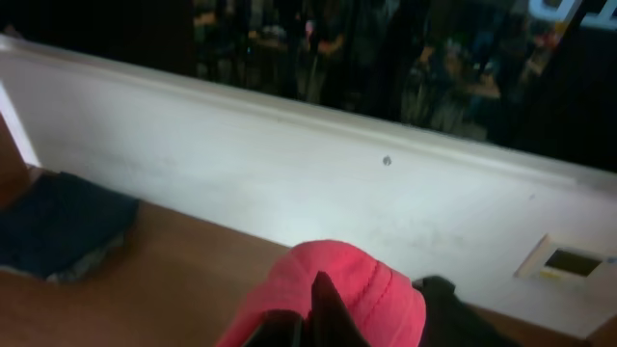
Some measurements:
* **pixel x=246, y=37 depth value:** 641mm.
* **Euclidean pixel x=203, y=173–pixel x=243, y=163:** 130mm.
* **pixel x=203, y=173 camera depth:** 802mm.
* **camera-to-pixel x=243, y=163 distance:** 744mm.
* **depth of pixel x=204, y=120:** 710mm.
* **distance from camera to pixel x=64, y=59:** 748mm.
* **pixel x=154, y=333 distance to camera:** 620mm.
